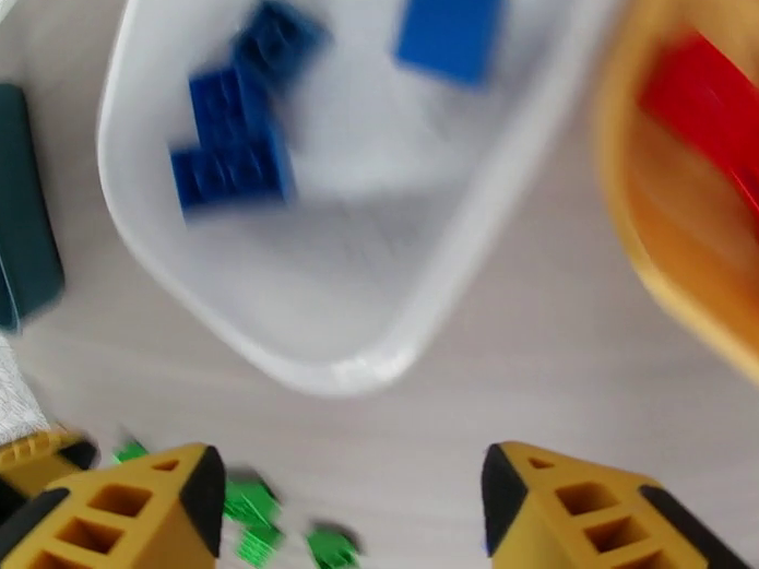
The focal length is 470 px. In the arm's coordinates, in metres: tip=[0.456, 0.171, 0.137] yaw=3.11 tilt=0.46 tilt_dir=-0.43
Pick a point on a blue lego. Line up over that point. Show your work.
Blue lego: pixel (452, 16)
Where the gripper would land: (482, 277)
Error right in the picture ≈ -0.006 m
Error up in the picture ≈ 0.104 m
Picture right, in the arm's axes = (cos(yaw), sin(yaw)) = (cos(3.11), sin(3.11)) = (-1.000, 0.032)
Picture up, in the arm's axes = (-sin(yaw), cos(yaw)) = (-0.032, -1.000)
Move = error right × picture right + error up × picture up = -0.006 × (-1.000, 0.032) + 0.104 × (-0.032, -1.000) = (0.003, -0.104) m
Target = tip + move = (0.456, 0.171) + (0.003, -0.104) = (0.459, 0.067) m
Distance to move = √(0.003² + (-0.104)²) = 0.104 m
Lined up before the move (within 0.02 m)? 0.104 ≥ 0.02, so no
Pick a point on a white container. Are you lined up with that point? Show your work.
White container: pixel (331, 291)
Where the gripper would land: (482, 277)
Error right in the picture ≈ -0.066 m
Error up in the picture ≈ -0.010 m
Picture right, in the arm's axes = (cos(yaw), sin(yaw)) = (cos(3.11), sin(3.11)) = (-1.000, 0.032)
Picture up, in the arm's axes = (-sin(yaw), cos(yaw)) = (-0.032, -1.000)
Move = error right × picture right + error up × picture up = -0.066 × (-1.000, 0.032) + (-0.010) × (-0.032, -1.000) = (0.066, 0.008) m
Target = tip + move = (0.456, 0.171) + (0.066, 0.008) = (0.522, 0.179) m
Distance to move = √(0.066² + 0.008²) = 0.066 m
Lined up (within 0.02 m)? 0.066 ≥ 0.02, so no
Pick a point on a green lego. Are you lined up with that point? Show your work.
Green lego: pixel (331, 549)
Where the gripper would land: (482, 277)
Error right in the picture ≈ -0.079 m
Error up in the picture ≈ -0.228 m
Picture right, in the arm's axes = (cos(yaw), sin(yaw)) = (cos(3.11), sin(3.11)) = (-1.000, 0.032)
Picture up, in the arm's axes = (-sin(yaw), cos(yaw)) = (-0.032, -1.000)
Move = error right × picture right + error up × picture up = -0.079 × (-1.000, 0.032) + (-0.228) × (-0.032, -1.000) = (0.086, 0.225) m
Target = tip + move = (0.456, 0.171) + (0.086, 0.225) = (0.542, 0.396) m
Distance to move = √(0.086² + 0.225²) = 0.241 m
Lined up (within 0.02 m)? 0.241 ≥ 0.02, so no
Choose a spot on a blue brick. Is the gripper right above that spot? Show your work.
Blue brick: pixel (232, 104)
Where the gripper would land: (482, 277)
Error right in the picture ≈ -0.105 m
Error up in the picture ≈ 0.076 m
Picture right, in the arm's axes = (cos(yaw), sin(yaw)) = (cos(3.11), sin(3.11)) = (-1.000, 0.032)
Picture up, in the arm's axes = (-sin(yaw), cos(yaw)) = (-0.032, -1.000)
Move = error right × picture right + error up × picture up = -0.105 × (-1.000, 0.032) + 0.076 × (-0.032, -1.000) = (0.103, -0.079) m
Target = tip + move = (0.456, 0.171) + (0.103, -0.079) = (0.559, 0.092) m
Distance to move = √(0.103² + (-0.079)²) = 0.130 m
Lined up (within 0.02 m)? 0.130 ≥ 0.02, so no
